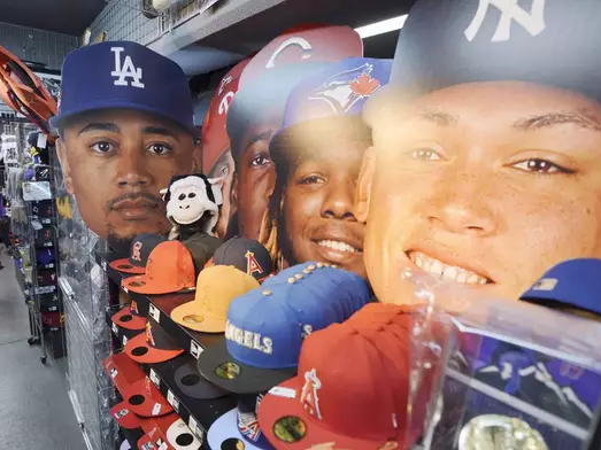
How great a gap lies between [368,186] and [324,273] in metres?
0.29

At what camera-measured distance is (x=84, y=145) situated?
2.24 m

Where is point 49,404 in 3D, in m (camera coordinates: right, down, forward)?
(-1.81, 1.30, 2.69)

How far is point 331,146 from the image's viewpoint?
1225mm

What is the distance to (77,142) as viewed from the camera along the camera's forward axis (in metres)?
2.27

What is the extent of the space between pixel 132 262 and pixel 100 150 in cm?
80

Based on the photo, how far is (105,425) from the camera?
2.17m

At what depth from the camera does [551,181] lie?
0.77m

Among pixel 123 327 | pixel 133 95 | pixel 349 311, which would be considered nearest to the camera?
pixel 349 311

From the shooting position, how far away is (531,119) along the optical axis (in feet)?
2.54

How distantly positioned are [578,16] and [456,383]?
0.67 meters

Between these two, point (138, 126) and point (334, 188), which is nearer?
point (334, 188)

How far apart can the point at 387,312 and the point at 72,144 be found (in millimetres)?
2243

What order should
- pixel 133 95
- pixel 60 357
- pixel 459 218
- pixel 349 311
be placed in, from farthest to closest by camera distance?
pixel 60 357 → pixel 133 95 → pixel 349 311 → pixel 459 218

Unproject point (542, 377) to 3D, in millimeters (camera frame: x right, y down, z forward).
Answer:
(238, 150, 398)

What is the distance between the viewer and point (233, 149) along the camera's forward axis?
179 cm

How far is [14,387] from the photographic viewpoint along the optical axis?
287 cm

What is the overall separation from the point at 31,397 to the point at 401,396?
10.3ft

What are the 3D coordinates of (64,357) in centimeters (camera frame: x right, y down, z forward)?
(-211, 119, 336)

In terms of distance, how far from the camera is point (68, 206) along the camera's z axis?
265cm

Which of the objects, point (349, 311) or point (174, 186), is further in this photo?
point (174, 186)

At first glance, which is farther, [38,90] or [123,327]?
[38,90]

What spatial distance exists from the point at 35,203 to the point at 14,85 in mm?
1111
